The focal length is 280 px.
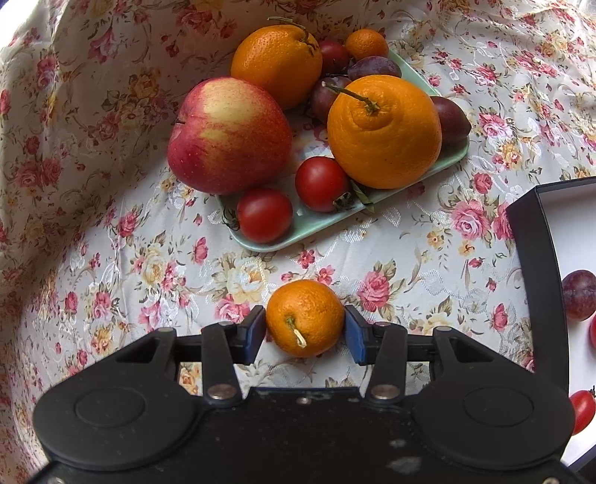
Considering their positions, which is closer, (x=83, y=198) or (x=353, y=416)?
(x=353, y=416)

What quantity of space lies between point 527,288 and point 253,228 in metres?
0.184

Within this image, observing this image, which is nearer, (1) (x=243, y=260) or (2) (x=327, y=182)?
(2) (x=327, y=182)

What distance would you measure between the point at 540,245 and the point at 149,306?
26.9 cm

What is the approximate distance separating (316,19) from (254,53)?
0.269ft

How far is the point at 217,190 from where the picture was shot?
0.154 m

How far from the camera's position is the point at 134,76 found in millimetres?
151

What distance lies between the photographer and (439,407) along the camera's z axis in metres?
0.047

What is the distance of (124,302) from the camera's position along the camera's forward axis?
7.23 inches

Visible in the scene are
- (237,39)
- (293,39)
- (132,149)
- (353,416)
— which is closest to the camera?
(353,416)

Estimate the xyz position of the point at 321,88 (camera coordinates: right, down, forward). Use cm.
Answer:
(1.1, -10.6, 16.9)

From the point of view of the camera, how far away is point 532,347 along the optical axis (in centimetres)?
13.4

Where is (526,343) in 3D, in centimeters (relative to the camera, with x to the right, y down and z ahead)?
(15.1, 6.8, 13.5)

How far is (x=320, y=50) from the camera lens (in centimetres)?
16.6

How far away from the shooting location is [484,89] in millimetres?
186

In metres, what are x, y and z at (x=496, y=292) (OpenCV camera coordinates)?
(0.124, 0.031, 0.148)

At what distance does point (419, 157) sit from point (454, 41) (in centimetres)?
21.3

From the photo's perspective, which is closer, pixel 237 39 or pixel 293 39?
pixel 293 39

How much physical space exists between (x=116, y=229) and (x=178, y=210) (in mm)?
71

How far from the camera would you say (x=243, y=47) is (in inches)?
5.99

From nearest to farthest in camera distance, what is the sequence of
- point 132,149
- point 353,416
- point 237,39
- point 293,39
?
point 353,416 < point 293,39 < point 237,39 < point 132,149

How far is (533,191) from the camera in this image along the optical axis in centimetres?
11.9

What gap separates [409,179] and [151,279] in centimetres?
19.3
